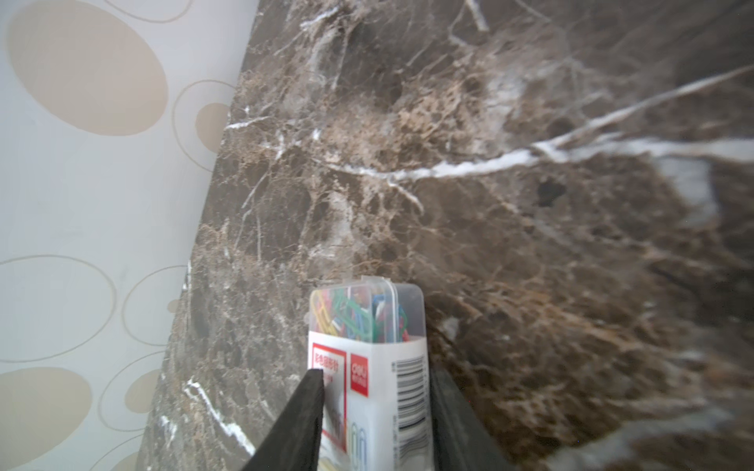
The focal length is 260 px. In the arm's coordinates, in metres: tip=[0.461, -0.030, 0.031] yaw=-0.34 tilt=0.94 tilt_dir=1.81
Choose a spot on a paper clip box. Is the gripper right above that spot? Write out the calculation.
Paper clip box: at (368, 326)
Where the gripper would land: (374, 384)
Error right in the picture ≈ 0.008 m, ignoring height (the point only appears left of the landing spot because of the viewpoint)
Error up in the picture ≈ 0.019 m
Picture right, in the arm's axes = (cos(yaw), sin(yaw)) = (cos(-0.34), sin(-0.34)) = (0.943, -0.333)
Picture up, in the arm's axes = (-sin(yaw), cos(yaw)) = (0.333, 0.943)
Move = error right × picture right + error up × picture up = 0.008 × (0.943, -0.333) + 0.019 × (0.333, 0.943) = (0.014, 0.015) m
Target = tip + move = (0.461, -0.030) + (0.014, 0.015) = (0.475, -0.015) m
Distance to move = √(0.014² + 0.015²) = 0.021 m
Lined up (within 0.02 m)? 0.021 ≥ 0.02, so no
